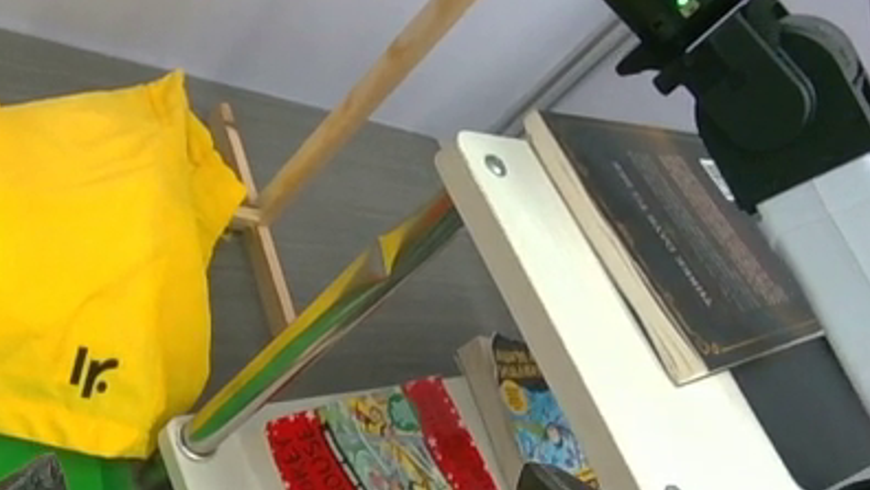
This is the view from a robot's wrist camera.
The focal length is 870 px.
Q: Would a gripper nudging the black book straight to the image's closest side edge push it right or left?
A: right
Q: If this photo were printed on thin paper and viewed from the printed side, on which side would the black book be: left or right?
A: right
